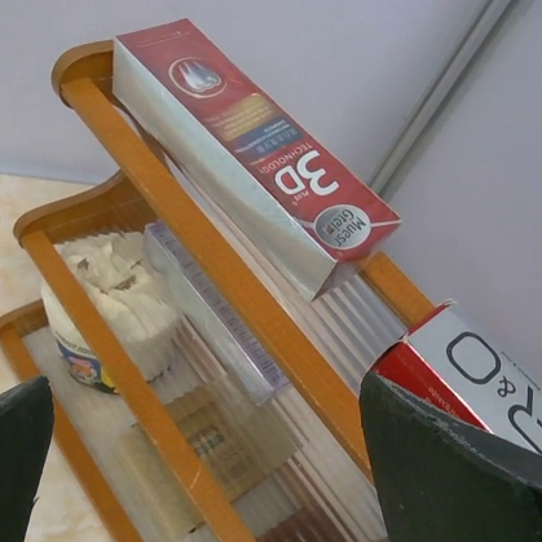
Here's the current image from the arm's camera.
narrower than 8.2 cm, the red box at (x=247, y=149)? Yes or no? Yes.
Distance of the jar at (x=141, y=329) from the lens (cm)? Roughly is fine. Roughly 43 cm.
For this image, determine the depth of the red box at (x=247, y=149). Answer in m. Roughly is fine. Roughly 0.28 m.
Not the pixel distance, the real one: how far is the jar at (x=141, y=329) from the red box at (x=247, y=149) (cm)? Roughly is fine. Roughly 20 cm.
